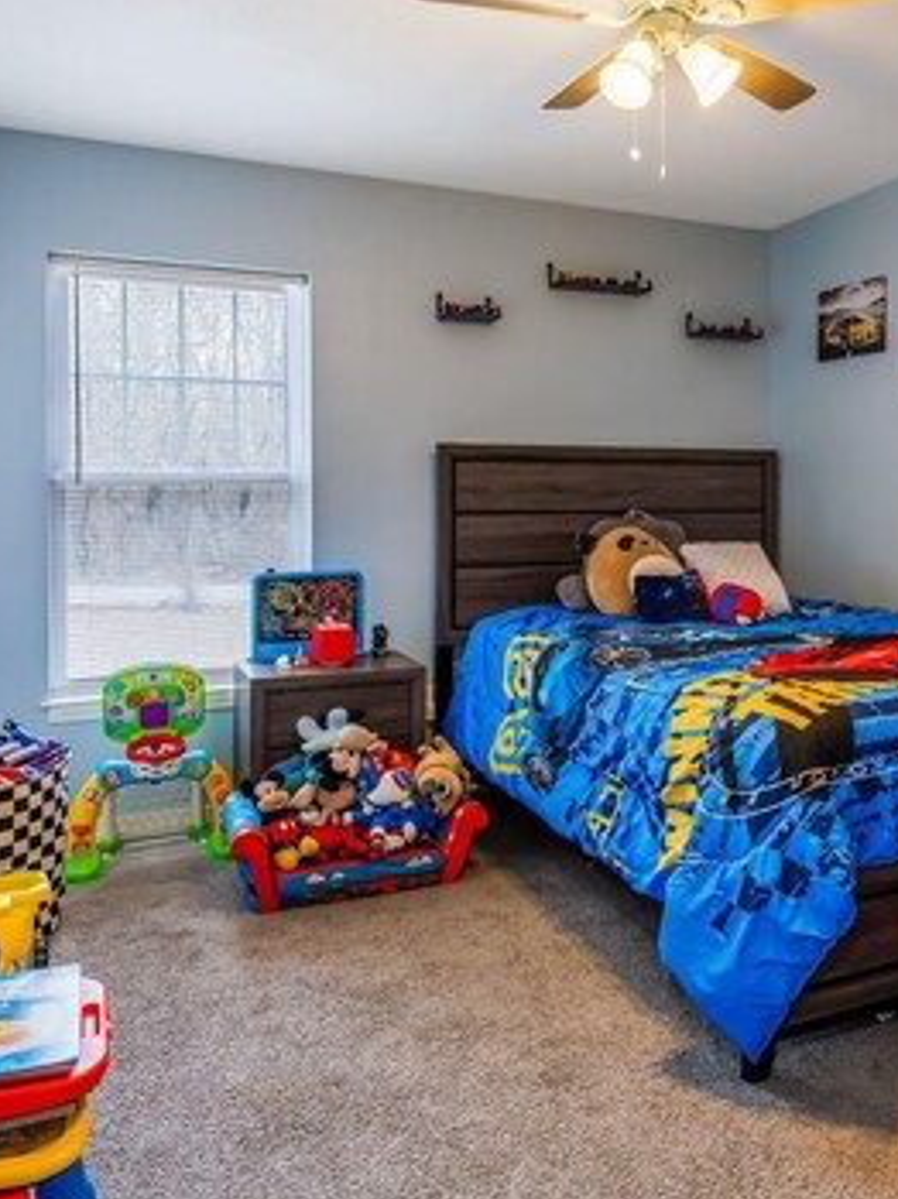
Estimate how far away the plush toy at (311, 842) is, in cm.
299.0
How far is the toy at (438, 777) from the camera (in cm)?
315.4
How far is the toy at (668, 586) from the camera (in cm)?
357.2
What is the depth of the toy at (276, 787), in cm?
310.4
